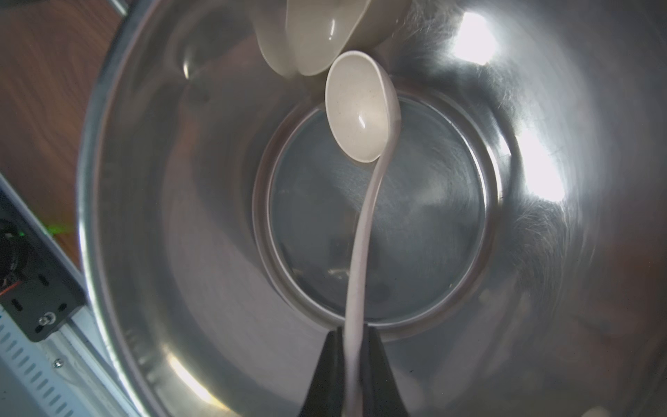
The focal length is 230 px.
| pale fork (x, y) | Not visible |
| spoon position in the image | (360, 112) |
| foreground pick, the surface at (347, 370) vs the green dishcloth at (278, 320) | Can't see any green dishcloth |
